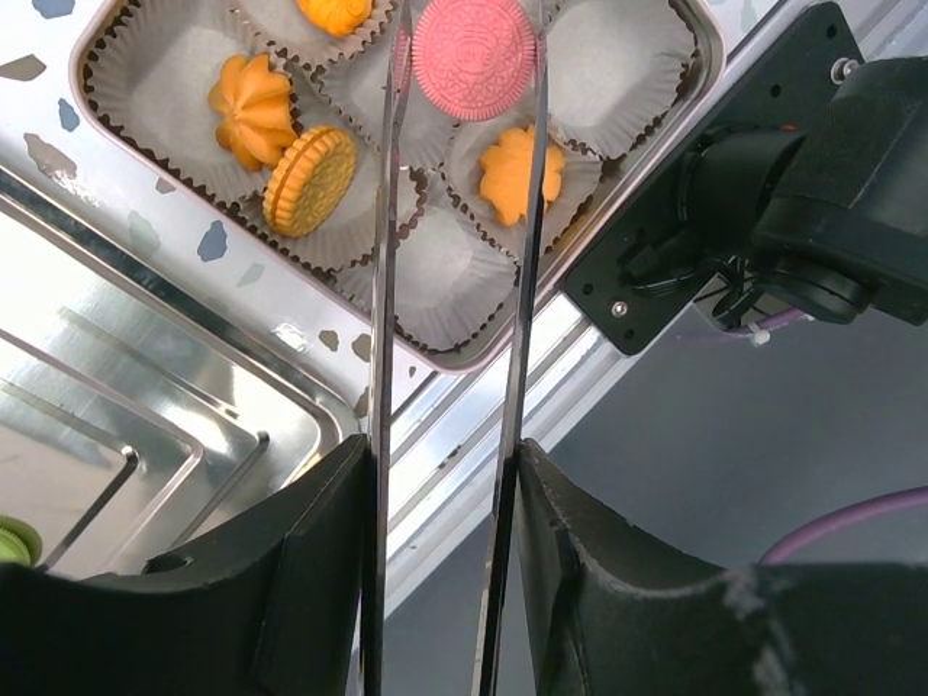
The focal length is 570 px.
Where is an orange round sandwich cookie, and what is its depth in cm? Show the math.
Location: (311, 180)
Opposite edges: (277, 232), (342, 131)
Apparent size = sqrt((342 - 277)**2 + (232 - 131)**2) = 120 px
Real size ~ 4.7 cm
Distance from the camera = focal length * real size / apparent size = 570 * 4.7 / 120 = 22.3 cm
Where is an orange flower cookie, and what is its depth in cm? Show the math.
Location: (250, 94)
Opposite edges: (244, 57), (259, 169)
Apparent size = sqrt((259 - 244)**2 + (169 - 57)**2) = 113 px
Real size ~ 4.1 cm
Distance from the camera = focal length * real size / apparent size = 570 * 4.1 / 113 = 20.7 cm
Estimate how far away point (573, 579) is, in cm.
6.7
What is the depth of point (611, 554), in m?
0.074
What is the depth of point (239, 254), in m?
0.258
